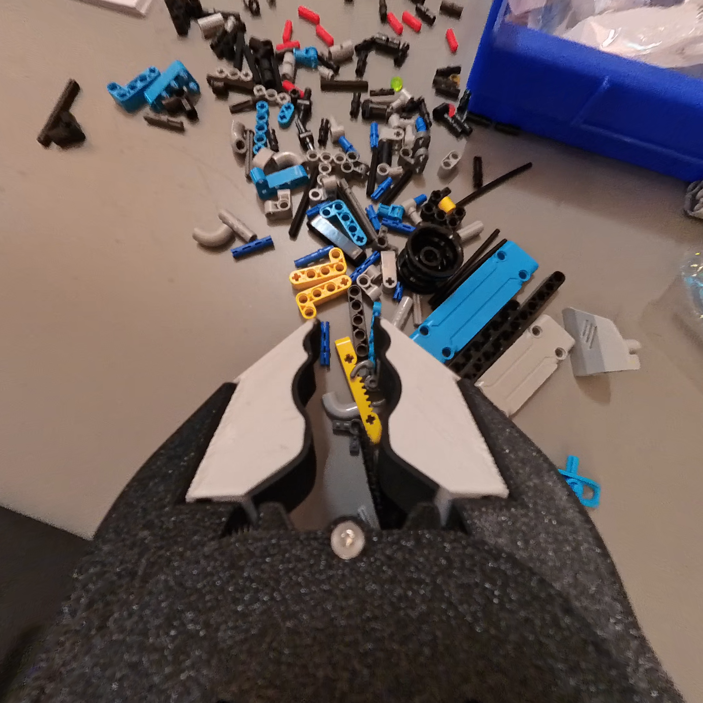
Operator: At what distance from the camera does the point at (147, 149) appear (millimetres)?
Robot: I'd say 179 mm.
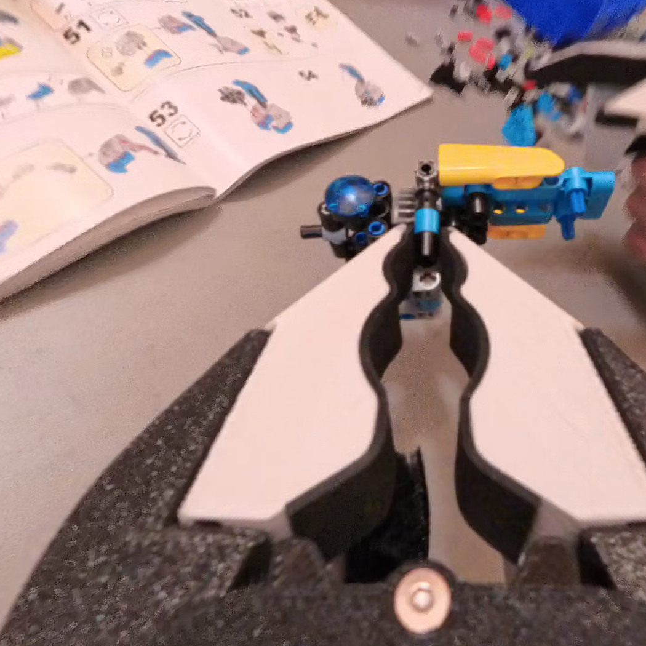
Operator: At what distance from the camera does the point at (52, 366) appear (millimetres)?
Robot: I'd say 173 mm.
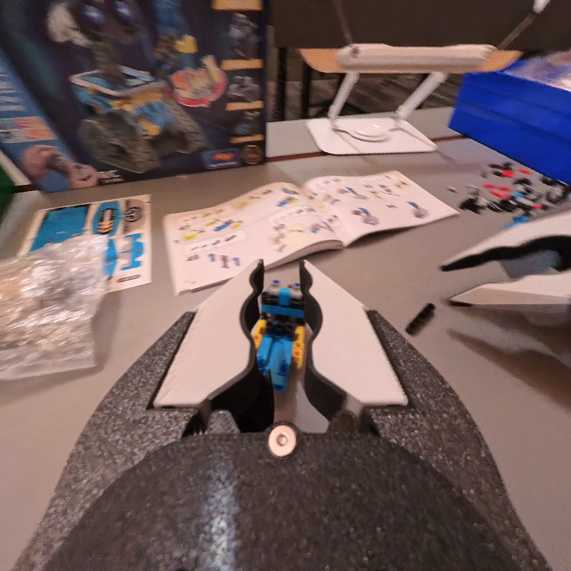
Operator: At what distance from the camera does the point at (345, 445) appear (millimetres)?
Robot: I'd say 51 mm.
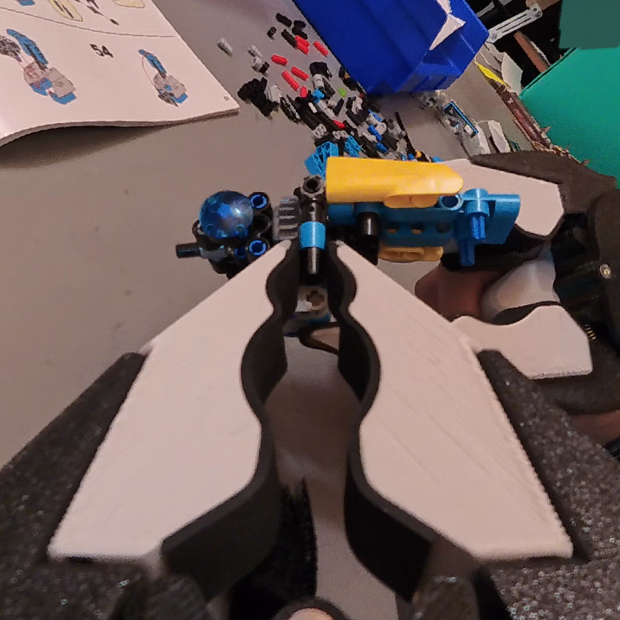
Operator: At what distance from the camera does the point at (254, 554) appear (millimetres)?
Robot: I'd say 77 mm.
